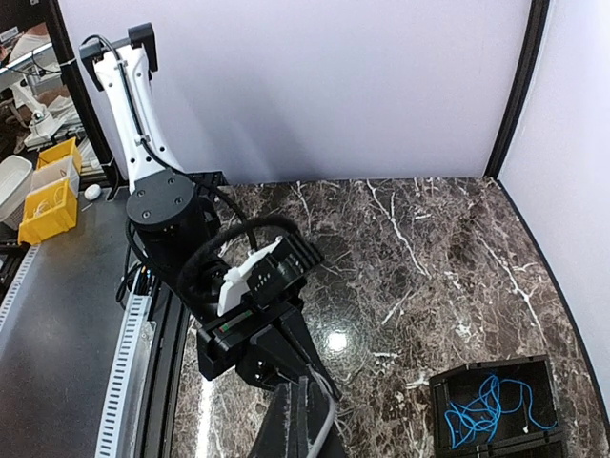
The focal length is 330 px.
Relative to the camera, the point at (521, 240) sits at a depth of 0.60 metres.
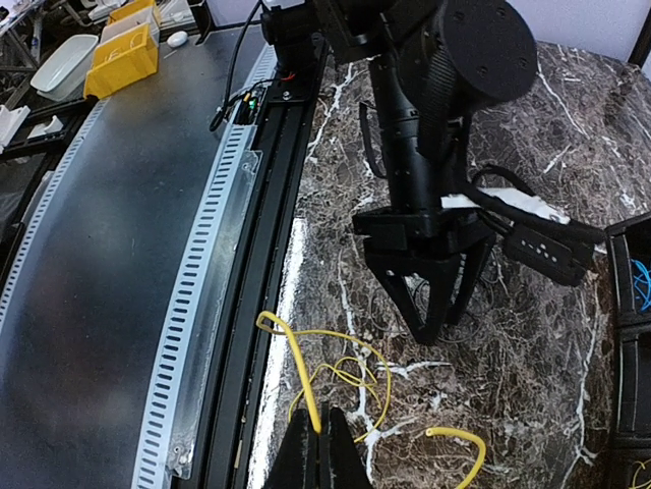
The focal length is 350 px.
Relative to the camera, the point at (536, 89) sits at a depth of 0.46 metres.
